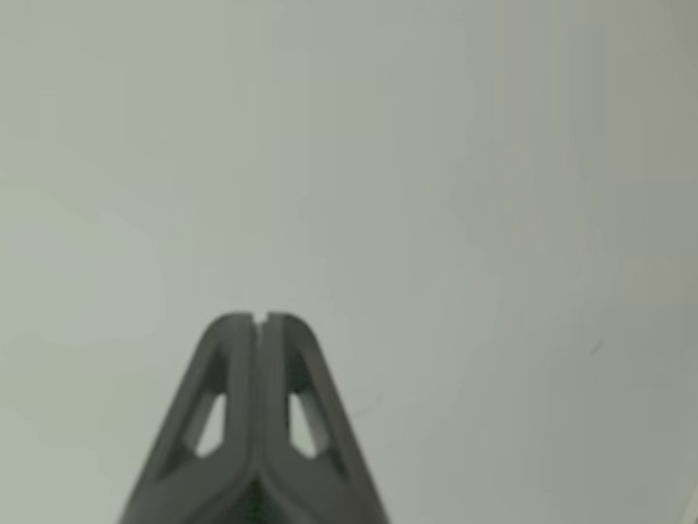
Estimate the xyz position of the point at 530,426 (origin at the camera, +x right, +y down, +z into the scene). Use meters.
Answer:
(0.139, 0.131, 0.709)

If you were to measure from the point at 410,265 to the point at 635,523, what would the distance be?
1.105ft

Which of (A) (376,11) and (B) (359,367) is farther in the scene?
(B) (359,367)

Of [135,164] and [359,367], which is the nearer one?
[135,164]

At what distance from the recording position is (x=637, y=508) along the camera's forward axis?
0.768 meters

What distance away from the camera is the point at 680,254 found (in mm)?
653

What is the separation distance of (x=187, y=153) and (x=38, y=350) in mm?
187

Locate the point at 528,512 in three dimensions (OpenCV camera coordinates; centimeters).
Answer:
(14.7, 21.1, 75.2)

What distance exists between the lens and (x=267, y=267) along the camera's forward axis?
60.9 centimetres

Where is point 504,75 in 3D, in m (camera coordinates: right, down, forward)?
(0.095, -0.117, 0.570)

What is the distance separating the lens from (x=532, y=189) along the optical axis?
610 mm

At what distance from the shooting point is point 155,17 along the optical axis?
1.708 feet

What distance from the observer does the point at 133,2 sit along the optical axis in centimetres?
51.5

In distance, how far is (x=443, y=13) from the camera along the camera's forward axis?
545 millimetres

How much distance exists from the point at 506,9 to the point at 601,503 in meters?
0.428

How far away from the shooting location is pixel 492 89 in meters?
0.573

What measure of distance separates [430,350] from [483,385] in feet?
0.182

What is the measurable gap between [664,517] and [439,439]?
227mm

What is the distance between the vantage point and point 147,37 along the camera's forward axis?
0.526 m

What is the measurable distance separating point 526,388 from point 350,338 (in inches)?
5.84
